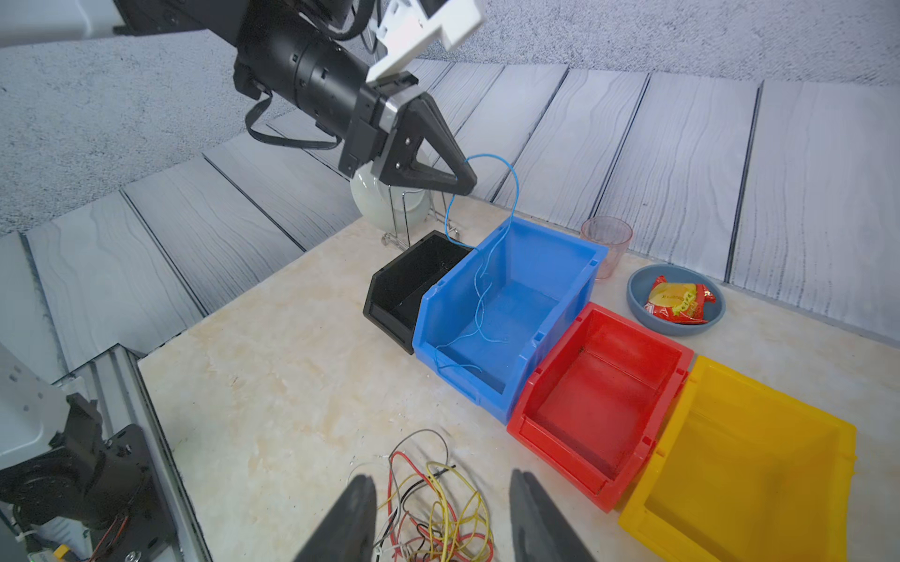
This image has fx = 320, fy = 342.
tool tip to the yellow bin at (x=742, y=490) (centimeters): 39
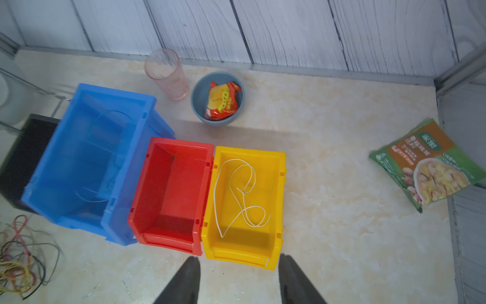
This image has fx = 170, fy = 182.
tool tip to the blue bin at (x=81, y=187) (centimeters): 39
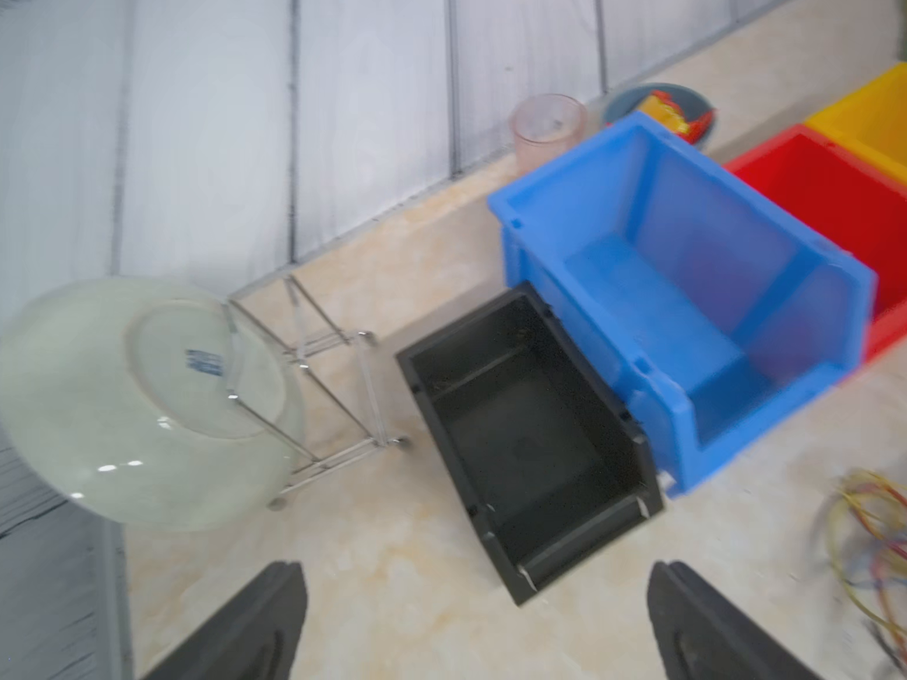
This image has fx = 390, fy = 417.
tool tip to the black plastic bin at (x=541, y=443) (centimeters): 23
